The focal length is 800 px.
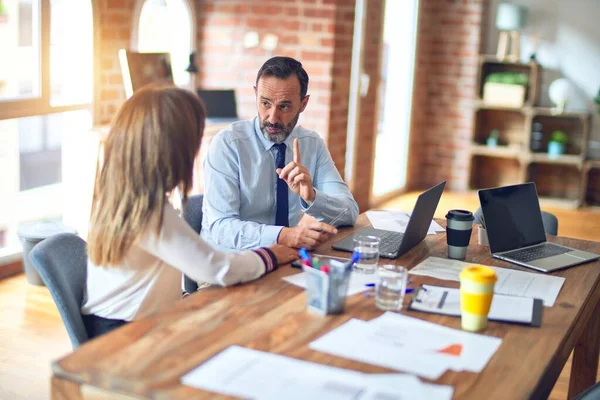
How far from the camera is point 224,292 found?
83.1 inches

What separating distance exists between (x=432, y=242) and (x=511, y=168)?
206 inches

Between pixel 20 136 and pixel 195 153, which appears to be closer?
pixel 195 153

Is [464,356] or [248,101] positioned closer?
[464,356]

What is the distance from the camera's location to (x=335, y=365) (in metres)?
1.68

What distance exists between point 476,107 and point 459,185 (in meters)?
0.78

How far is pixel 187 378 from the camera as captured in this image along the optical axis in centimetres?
158

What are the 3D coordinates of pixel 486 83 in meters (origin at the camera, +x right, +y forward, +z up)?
(1.75, 7.50, 1.09)

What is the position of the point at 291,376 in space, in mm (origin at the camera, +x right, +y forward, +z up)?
(-17, 1605, -354)

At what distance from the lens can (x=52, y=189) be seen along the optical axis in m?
4.72

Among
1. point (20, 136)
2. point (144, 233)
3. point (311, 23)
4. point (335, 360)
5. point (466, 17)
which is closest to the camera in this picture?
point (335, 360)

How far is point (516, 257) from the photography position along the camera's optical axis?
8.66 ft

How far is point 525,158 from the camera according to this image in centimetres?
732

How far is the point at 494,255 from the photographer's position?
8.69 ft

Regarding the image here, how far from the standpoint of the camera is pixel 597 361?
9.87 ft

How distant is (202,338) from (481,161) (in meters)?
6.49

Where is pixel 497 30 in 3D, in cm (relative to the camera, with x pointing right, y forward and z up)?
(189, 768, 162)

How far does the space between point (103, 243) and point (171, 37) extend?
355 centimetres

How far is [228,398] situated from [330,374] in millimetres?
236

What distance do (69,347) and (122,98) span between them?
5.81 ft

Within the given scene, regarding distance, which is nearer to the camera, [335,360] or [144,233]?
[335,360]

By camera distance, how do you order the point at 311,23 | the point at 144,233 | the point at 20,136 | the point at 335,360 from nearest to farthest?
the point at 335,360, the point at 144,233, the point at 20,136, the point at 311,23

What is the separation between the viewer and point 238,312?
1966 millimetres
